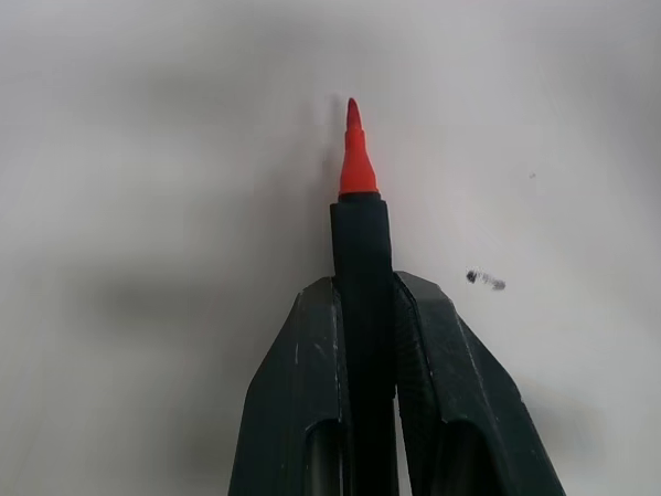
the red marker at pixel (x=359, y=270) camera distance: 9 cm
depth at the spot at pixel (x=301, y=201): 11 cm
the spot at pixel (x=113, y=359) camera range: 10 cm
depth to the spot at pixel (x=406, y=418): 7 cm
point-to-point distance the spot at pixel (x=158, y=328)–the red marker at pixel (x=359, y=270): 5 cm
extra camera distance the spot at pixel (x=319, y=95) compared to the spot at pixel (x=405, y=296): 4 cm
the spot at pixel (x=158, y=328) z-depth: 10 cm
